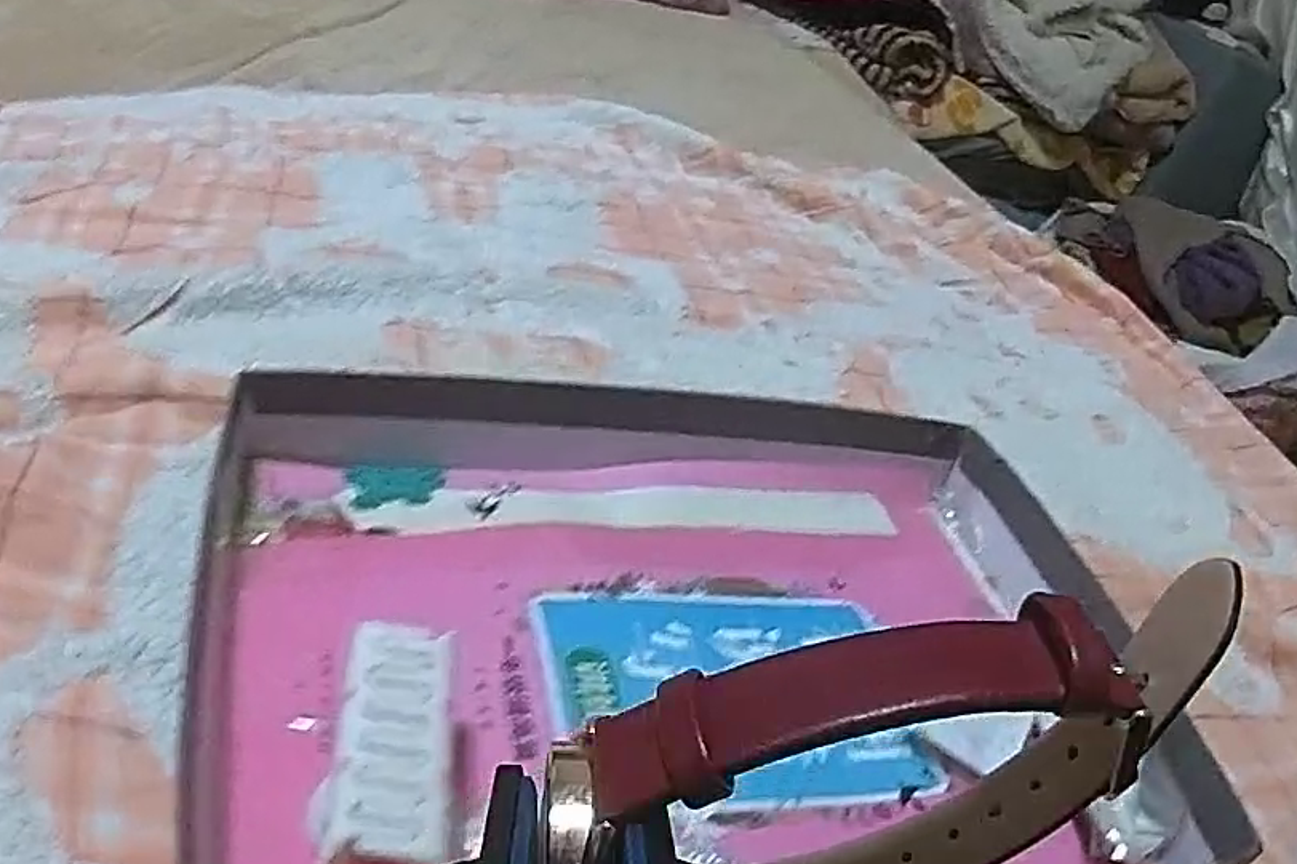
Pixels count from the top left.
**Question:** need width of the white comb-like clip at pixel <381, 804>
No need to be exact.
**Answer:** 26 mm

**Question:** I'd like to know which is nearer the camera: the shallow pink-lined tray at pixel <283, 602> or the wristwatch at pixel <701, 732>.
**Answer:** the wristwatch

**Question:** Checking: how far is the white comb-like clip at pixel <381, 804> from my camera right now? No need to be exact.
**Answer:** 206 mm

